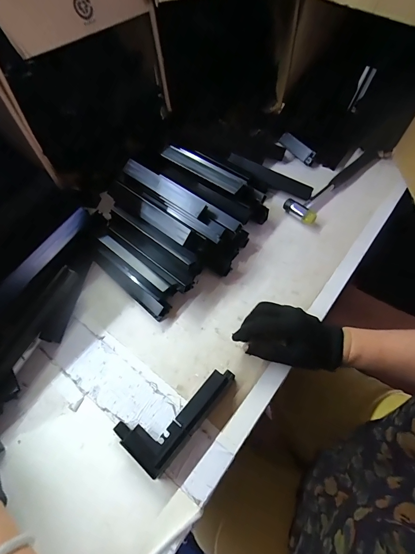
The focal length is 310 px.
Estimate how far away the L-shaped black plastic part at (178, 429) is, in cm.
40.6
